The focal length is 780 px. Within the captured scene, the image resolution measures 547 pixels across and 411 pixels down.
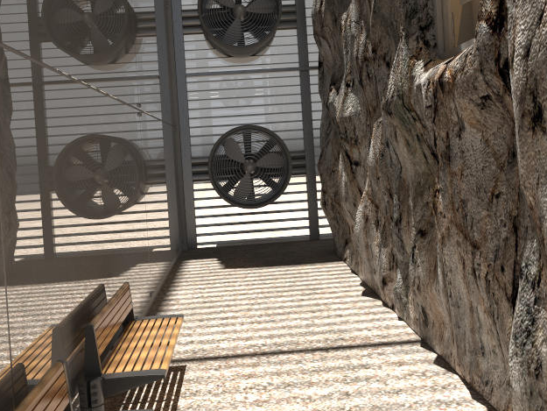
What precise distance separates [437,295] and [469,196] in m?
1.51

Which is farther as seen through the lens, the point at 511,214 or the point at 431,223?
the point at 431,223

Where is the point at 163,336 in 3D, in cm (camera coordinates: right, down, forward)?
(-91, 108, 647)

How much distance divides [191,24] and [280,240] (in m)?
4.87

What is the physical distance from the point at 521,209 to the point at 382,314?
412cm

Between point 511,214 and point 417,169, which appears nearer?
point 511,214

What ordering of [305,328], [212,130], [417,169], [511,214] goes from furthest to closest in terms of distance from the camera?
1. [212,130]
2. [305,328]
3. [417,169]
4. [511,214]

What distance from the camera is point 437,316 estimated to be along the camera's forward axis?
696 centimetres

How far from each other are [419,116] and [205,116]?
9.80 metres

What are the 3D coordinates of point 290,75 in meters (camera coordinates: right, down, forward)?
(0.35, -2.72, 16.19)

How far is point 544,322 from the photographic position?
4.24m

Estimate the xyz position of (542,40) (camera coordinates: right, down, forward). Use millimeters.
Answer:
(1361, -833, 3868)

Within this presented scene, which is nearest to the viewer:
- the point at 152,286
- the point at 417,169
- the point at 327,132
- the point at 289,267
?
the point at 417,169

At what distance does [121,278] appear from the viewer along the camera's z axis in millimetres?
7589

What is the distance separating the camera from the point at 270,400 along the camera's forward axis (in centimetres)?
599

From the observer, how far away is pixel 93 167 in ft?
21.1

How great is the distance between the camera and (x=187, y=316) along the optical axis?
9.34 m

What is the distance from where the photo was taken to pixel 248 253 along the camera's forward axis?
48.6ft

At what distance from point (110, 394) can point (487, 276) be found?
8.80 ft

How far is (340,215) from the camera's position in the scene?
43.1ft

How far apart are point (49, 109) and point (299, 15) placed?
1164 cm

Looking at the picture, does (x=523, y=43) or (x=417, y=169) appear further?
(x=417, y=169)

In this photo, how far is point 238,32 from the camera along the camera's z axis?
14.9 m
